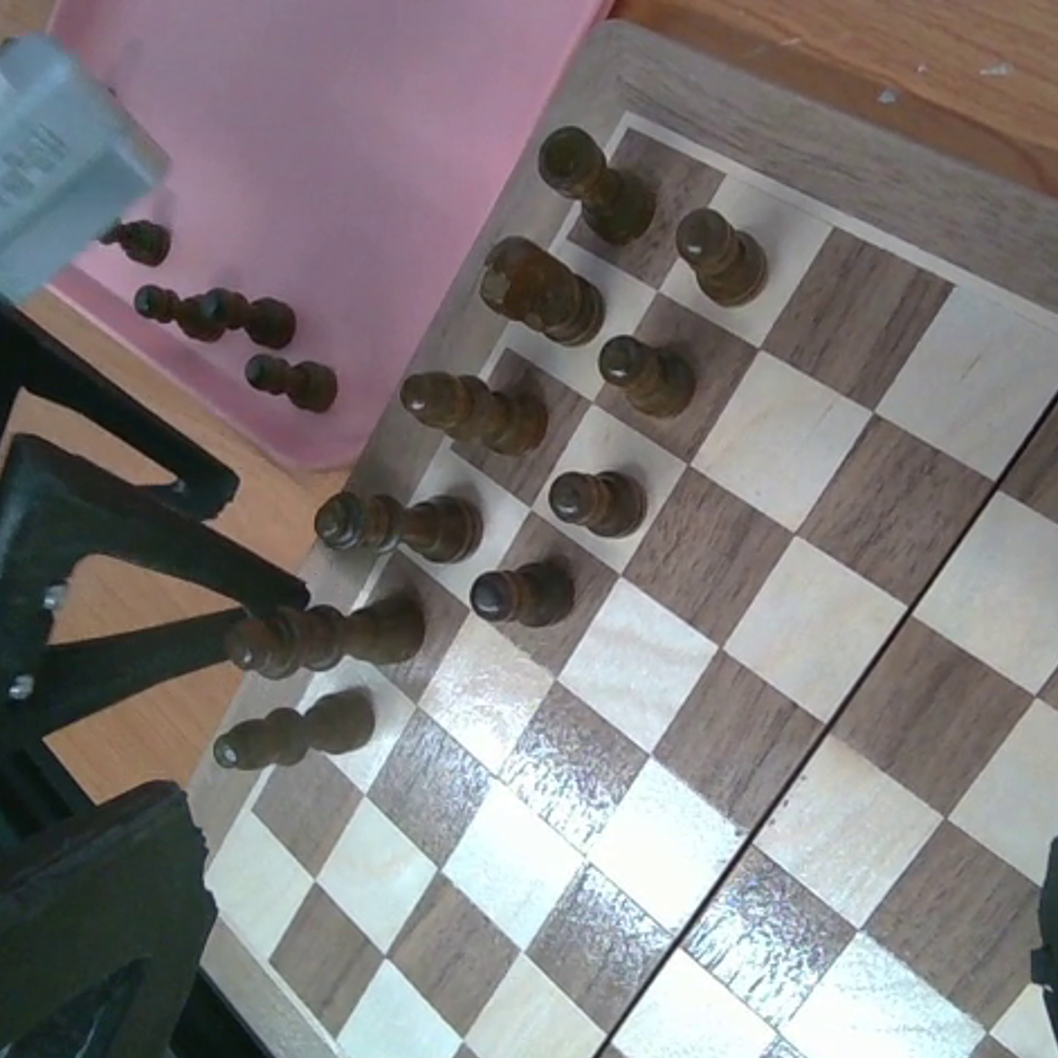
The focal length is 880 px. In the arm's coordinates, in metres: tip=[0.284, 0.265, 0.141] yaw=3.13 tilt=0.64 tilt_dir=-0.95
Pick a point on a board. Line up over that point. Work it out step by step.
Board: at (722, 821)
Where the gripper would land: (825, 723)
Gap right in the image: about -0.023 m
Gap up in the image: about -0.023 m
Image right, in the arm's axes = (cos(yaw), sin(yaw)) = (cos(3.13), sin(3.13)) = (-1.000, 0.012)
Image up, in the arm's axes = (-sin(yaw), cos(yaw)) = (-0.012, -1.000)
Move = gap right * image right + gap up * image up = -0.023 * (-1.000, 0.012) + (-0.023) * (-0.012, -1.000) = (0.023, 0.023) m
Target = tip + move = (0.284, 0.265) + (0.023, 0.023) = (0.307, 0.288) m
Distance to move = sqrt(0.023^2 + 0.023^2) = 0.033 m
Lined up to begin with (within 0.02 m)? 0.033 >= 0.02, so no
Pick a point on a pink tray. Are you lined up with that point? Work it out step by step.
Pink tray: at (342, 135)
Where the gripper would land: (825, 723)
Gap right in the image: about -0.156 m
Gap up in the image: about 0.171 m
Image right, in the arm's axes = (cos(yaw), sin(yaw)) = (cos(3.13), sin(3.13)) = (-1.000, 0.012)
Image up, in the arm's axes = (-sin(yaw), cos(yaw)) = (-0.012, -1.000)
Move = gap right * image right + gap up * image up = -0.156 * (-1.000, 0.012) + 0.171 * (-0.012, -1.000) = (0.154, -0.173) m
Target = tip + move = (0.284, 0.265) + (0.154, -0.173) = (0.438, 0.092) m
Distance to move = sqrt(0.154^2 + (-0.173)^2) = 0.232 m
Lined up (within 0.02 m)? 0.232 >= 0.02, so no
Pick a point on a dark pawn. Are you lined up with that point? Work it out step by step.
Dark pawn: at (726, 259)
Where the gripper would land: (825, 723)
Gap right in the image: about -0.015 m
Gap up in the image: about 0.096 m
Image right, in the arm's axes = (cos(yaw), sin(yaw)) = (cos(3.13), sin(3.13)) = (-1.000, 0.012)
Image up, in the arm's axes = (-sin(yaw), cos(yaw)) = (-0.012, -1.000)
Move = gap right * image right + gap up * image up = -0.015 * (-1.000, 0.012) + 0.096 * (-0.012, -1.000) = (0.014, -0.096) m
Target = tip + move = (0.284, 0.265) + (0.014, -0.096) = (0.298, 0.169) m
Distance to move = sqrt(0.014^2 + (-0.096)^2) = 0.097 m
Lined up (within 0.02 m)? 0.097 >= 0.02, so no
